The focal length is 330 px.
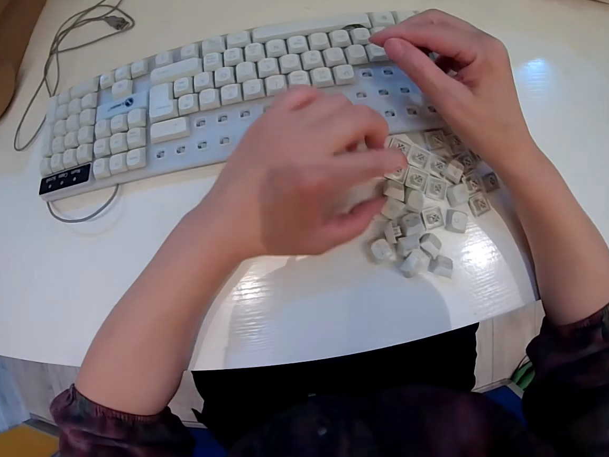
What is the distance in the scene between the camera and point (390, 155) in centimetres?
19.4

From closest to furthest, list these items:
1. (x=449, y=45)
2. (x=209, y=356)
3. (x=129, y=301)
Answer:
1. (x=449, y=45)
2. (x=129, y=301)
3. (x=209, y=356)

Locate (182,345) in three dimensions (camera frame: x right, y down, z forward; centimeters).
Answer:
(-8.9, 8.9, 21.9)

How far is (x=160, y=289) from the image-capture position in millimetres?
202

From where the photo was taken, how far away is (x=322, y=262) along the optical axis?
25.3 centimetres

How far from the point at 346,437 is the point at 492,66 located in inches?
12.21

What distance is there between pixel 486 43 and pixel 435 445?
0.28 m

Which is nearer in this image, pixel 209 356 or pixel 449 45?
pixel 449 45

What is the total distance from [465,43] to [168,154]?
0.24m

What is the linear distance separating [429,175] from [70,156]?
1.062ft

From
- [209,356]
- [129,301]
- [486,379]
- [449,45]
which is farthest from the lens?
[486,379]

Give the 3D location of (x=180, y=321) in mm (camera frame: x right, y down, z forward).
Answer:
(-84, 65, 206)

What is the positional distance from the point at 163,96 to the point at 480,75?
0.24 m

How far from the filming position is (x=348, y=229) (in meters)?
0.21

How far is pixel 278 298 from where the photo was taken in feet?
0.83

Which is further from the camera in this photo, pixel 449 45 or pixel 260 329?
pixel 260 329

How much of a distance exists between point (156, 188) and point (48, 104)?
0.656ft

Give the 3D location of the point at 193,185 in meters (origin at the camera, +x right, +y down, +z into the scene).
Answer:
(-0.095, -0.037, 0.266)

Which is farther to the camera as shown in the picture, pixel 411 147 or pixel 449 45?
pixel 411 147

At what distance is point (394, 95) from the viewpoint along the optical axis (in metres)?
0.24

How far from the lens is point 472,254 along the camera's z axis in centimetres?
24.7

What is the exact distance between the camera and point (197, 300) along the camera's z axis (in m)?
0.21

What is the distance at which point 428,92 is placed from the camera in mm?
177
